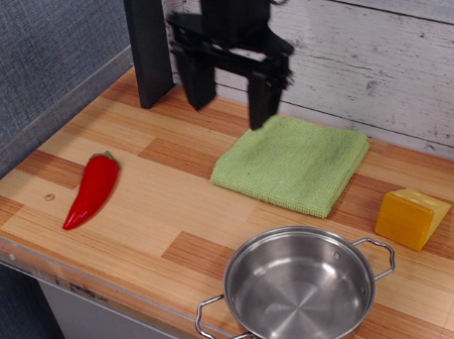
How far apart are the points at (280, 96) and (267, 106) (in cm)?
2.0
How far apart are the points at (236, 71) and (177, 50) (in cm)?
4.8
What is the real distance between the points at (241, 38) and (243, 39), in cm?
0.2
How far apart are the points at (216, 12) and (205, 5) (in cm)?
0.9
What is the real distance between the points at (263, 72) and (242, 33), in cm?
3.1
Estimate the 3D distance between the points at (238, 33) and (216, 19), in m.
0.018
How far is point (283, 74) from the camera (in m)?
0.413
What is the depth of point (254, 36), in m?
0.417
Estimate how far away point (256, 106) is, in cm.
42.9
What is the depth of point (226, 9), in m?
0.395
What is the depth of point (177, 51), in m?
0.440
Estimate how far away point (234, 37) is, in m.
0.407
